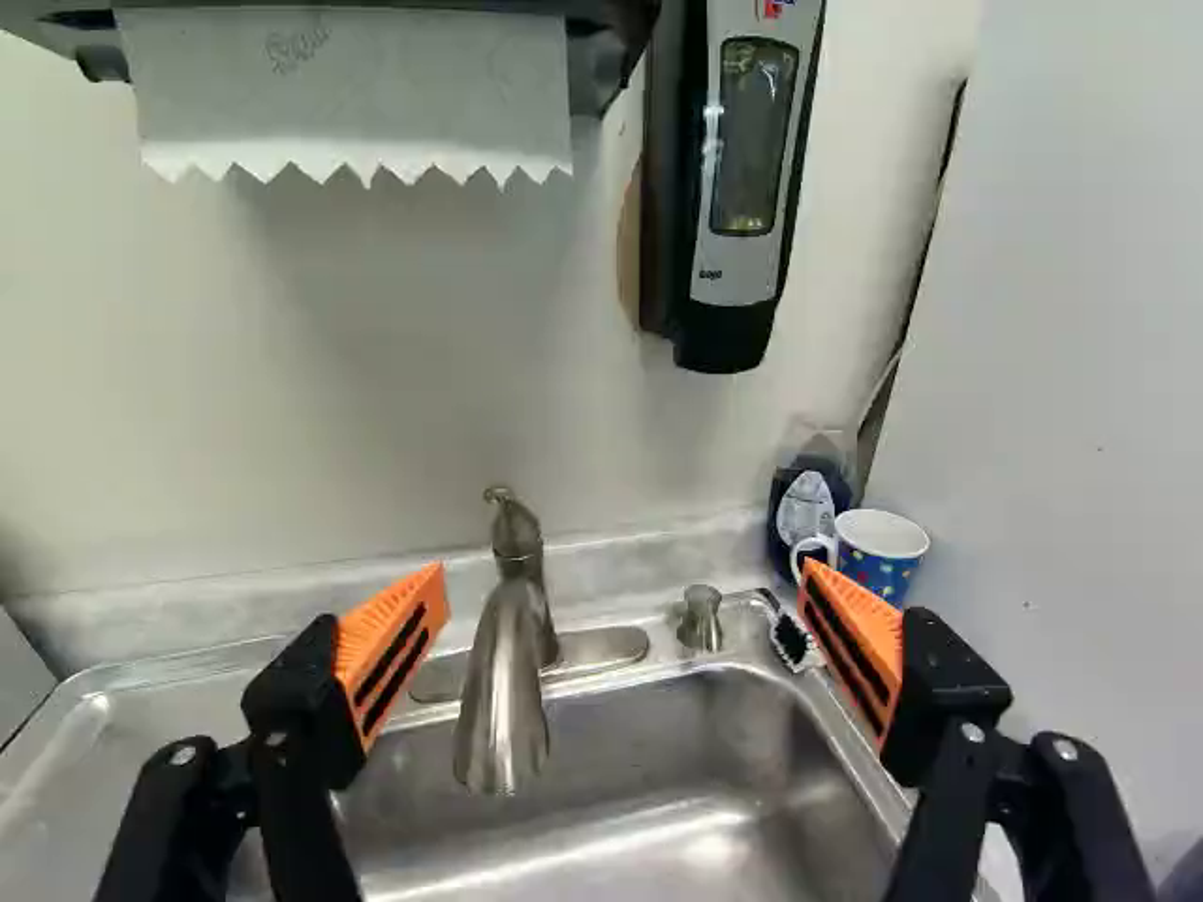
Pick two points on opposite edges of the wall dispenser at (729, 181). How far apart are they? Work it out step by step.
Physical size ≈ 12.7 cm
Opposite edges: (644, 170), (797, 190)
Apparent size = √((797 - 644)² + (190 - 170)²) = 154 px
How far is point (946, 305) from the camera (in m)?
0.43
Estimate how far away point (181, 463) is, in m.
0.43
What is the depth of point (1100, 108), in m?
0.29
